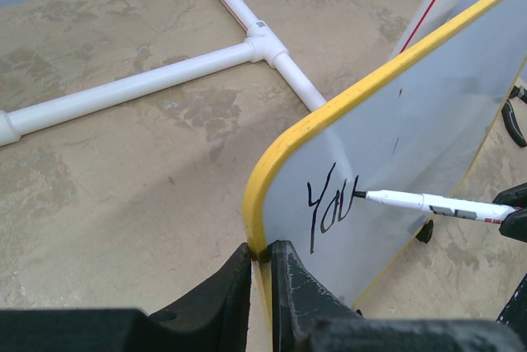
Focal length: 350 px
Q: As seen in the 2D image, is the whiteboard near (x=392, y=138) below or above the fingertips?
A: In the 2D image, the whiteboard near (x=392, y=138) is above the fingertips.
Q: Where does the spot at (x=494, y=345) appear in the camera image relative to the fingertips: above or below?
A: In the camera image, the spot at (x=494, y=345) is below the fingertips.
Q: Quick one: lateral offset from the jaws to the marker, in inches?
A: The left/right displacement of the marker relative to the tool tip is 4 in right.
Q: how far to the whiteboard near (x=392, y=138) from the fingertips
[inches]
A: Measured at the fingertips, my distance to the whiteboard near (x=392, y=138) is 3 in.
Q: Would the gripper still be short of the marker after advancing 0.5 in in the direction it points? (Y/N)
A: Y
